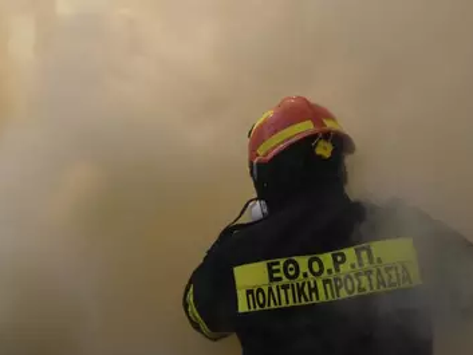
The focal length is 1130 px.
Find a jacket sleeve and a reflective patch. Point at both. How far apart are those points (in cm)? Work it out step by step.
Jacket sleeve: pixel (212, 295), depth ≈ 268.3 cm
Reflective patch: pixel (327, 276), depth ≈ 253.9 cm
Difference in the image plane ≈ 26.0 cm
Depth difference = 268.3 - 253.9 = 14.4 cm
Total distance = sqrt(difference in the image plane^2 + depth difference^2) = sqrt(26.0^2 + 14.4^2) = 29.7 cm
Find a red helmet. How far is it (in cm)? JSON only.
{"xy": [292, 127], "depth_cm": 268.2}
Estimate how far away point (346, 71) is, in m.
3.077
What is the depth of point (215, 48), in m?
3.120
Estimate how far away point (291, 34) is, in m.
3.114
